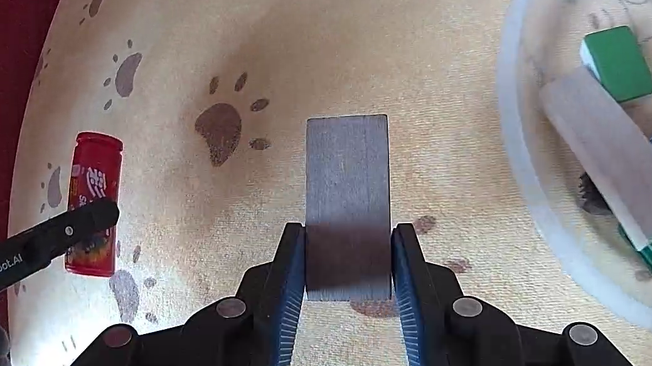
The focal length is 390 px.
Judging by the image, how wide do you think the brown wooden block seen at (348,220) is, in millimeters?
Close to 26 millimeters.
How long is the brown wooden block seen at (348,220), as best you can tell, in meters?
That's around 0.058 meters.
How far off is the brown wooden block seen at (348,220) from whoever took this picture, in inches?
Its depth is about 4.5 inches.
